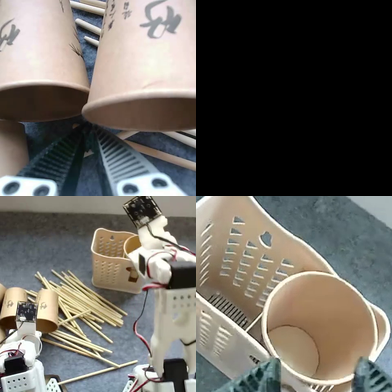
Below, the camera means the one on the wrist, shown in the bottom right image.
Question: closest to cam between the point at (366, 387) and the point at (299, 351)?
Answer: The point at (366, 387)

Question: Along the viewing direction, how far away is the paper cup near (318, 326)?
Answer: ~27.8 centimetres

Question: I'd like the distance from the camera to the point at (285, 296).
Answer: ~23.8 centimetres

